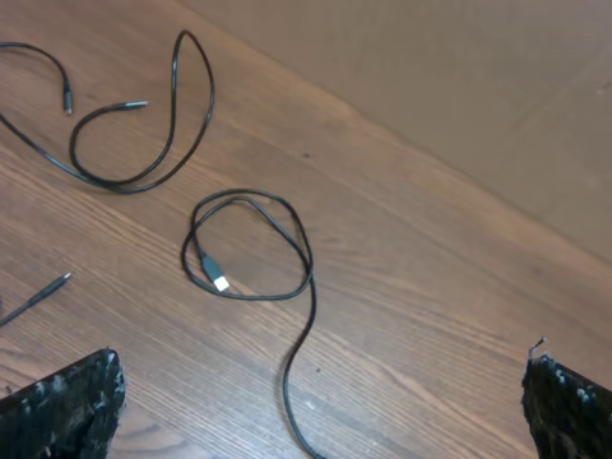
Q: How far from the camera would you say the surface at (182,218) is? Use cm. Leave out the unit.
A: 49.4
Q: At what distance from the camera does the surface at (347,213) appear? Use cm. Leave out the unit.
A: 57.2
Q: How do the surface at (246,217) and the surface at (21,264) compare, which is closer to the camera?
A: surface at (21,264)
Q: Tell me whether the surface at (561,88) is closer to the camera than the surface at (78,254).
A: no
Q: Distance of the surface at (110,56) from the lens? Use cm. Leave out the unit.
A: 58.5
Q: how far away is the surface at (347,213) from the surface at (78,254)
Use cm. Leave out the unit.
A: 32.4
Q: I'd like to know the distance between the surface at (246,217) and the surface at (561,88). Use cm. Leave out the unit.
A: 45.5
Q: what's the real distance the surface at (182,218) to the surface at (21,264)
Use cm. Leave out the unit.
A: 16.1
